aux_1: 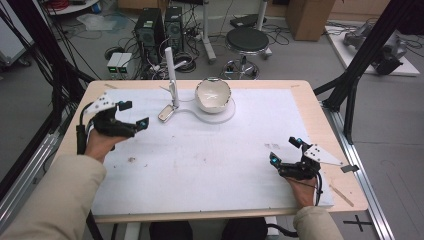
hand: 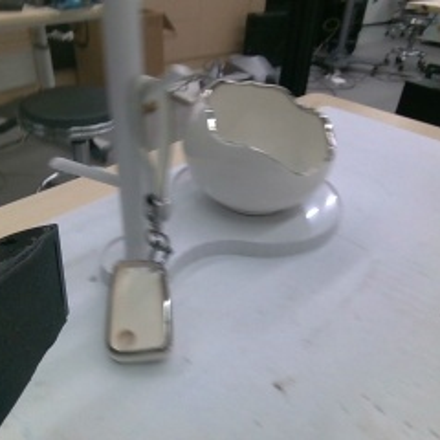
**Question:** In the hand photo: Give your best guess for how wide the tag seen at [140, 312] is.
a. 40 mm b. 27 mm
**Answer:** a

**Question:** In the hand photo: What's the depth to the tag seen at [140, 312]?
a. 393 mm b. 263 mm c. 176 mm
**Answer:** b

